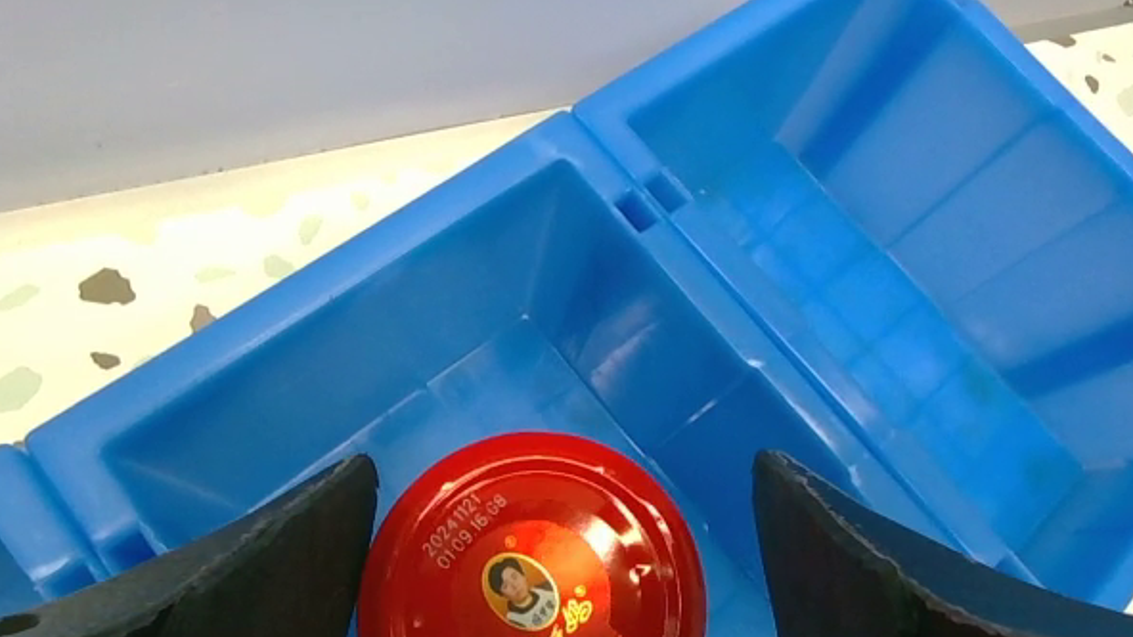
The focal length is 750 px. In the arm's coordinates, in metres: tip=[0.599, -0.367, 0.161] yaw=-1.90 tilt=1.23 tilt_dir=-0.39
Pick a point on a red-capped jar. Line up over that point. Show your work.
Red-capped jar: at (531, 613)
Where the gripper would land: (566, 466)
Error right in the image ≈ -0.006 m
Error up in the image ≈ -0.029 m
Image right, in the arm's axes = (cos(yaw), sin(yaw)) = (cos(-1.90), sin(-1.90)) = (-0.323, -0.946)
Image up, in the arm's axes = (-sin(yaw), cos(yaw)) = (0.946, -0.323)
Move = error right × image right + error up × image up = -0.006 × (-0.323, -0.946) + (-0.029) × (0.946, -0.323) = (-0.025, 0.015) m
New position = tip + move = (0.599, -0.367) + (-0.025, 0.015) = (0.574, -0.352) m
Length of the move = √((-0.025)² + 0.015²) = 0.029 m
Already lined up (within 0.02 m)? 0.029 ≥ 0.02, so no
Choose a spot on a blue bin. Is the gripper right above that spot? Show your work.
Blue bin: at (557, 165)
Where the gripper would land: (566, 466)
Error right in the image ≈ -0.001 m
Error up in the image ≈ 0.089 m
Image right, in the arm's axes = (cos(yaw), sin(yaw)) = (cos(-1.90), sin(-1.90)) = (-0.323, -0.946)
Image up, in the arm's axes = (-sin(yaw), cos(yaw)) = (0.946, -0.323)
Move = error right × image right + error up × image up = -0.001 × (-0.323, -0.946) + 0.089 × (0.946, -0.323) = (0.085, -0.028) m
New position = tip + move = (0.599, -0.367) + (0.085, -0.028) = (0.684, -0.395) m
Length of the move = √(0.085² + (-0.028)²) = 0.089 m
Lined up (within 0.02 m)? 0.089 ≥ 0.02, so no
